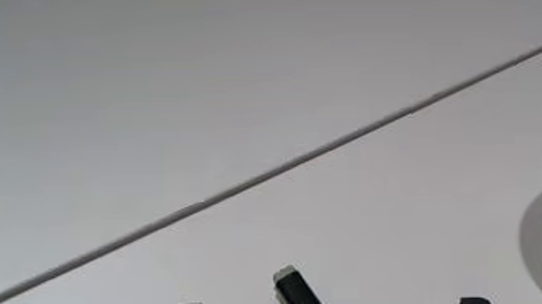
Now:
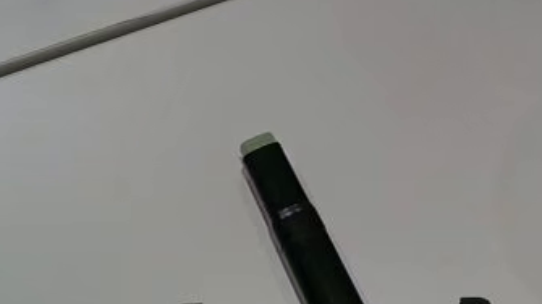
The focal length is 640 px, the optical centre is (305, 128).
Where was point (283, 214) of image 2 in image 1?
out of view
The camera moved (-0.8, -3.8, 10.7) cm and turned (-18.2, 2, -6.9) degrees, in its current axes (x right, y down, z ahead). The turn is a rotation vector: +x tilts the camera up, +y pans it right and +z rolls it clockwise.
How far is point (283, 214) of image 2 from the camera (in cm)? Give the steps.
Match in image 1: out of view, so can't triangulate
Depth by eye ≈ 20.3 cm
